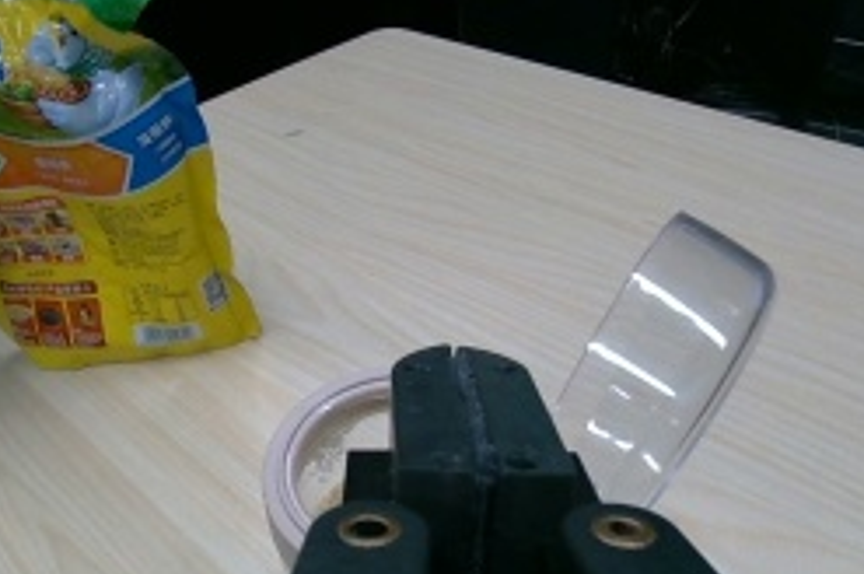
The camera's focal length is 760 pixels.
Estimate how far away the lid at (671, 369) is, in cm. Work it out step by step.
True span ≈ 2.3 cm
Edge pixels: (601, 326), (723, 401)
Span in pixels = √((723 − 601)² + (401 − 326)²) = 143 px
Distance from the camera = focal length × true span / span in pixels = 760 × 2.3 / 143 = 12.2 cm
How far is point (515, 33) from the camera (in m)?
1.72
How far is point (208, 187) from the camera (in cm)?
34.3
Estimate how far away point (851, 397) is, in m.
0.35
